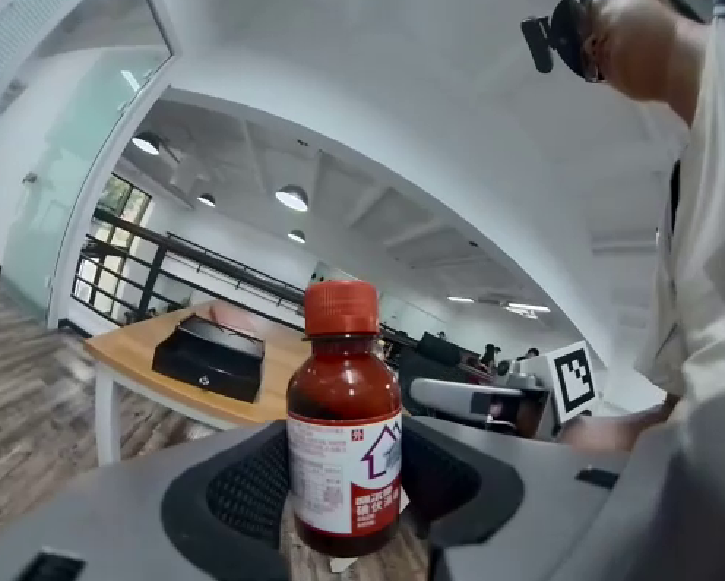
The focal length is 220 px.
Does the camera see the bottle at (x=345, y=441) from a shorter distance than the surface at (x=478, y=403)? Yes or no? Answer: Yes
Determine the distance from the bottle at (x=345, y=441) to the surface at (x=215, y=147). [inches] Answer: 248.8 inches
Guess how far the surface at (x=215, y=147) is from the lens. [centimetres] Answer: 408.0 centimetres
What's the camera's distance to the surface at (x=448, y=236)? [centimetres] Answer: 484.2 centimetres
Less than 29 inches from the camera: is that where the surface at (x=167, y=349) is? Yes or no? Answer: Yes
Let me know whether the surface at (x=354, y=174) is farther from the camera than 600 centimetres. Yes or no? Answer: No
